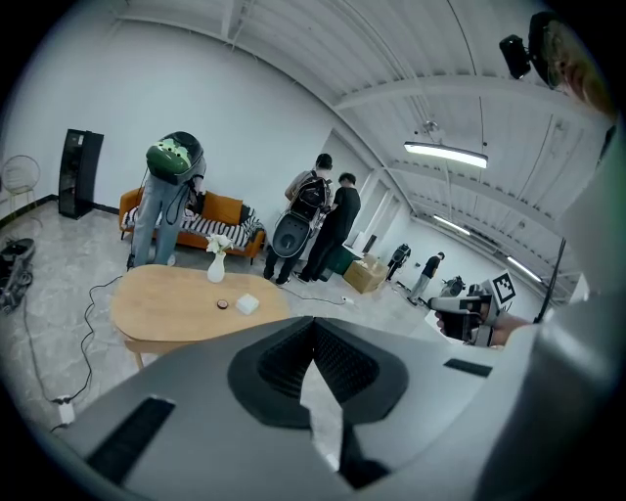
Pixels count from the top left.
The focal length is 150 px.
Which is more close to camera, the surface at column 410, row 203 or the surface at column 418, row 133?
A) the surface at column 418, row 133
B) the surface at column 410, row 203
A
Find the depth of the surface at column 244, row 301.
A) 1.2 ft
B) 2.4 ft
B
What is the distance between the surface at column 410, row 203 and the surface at column 244, row 301, measured point to point?
A) 19.3 ft
B) 10.0 ft
A
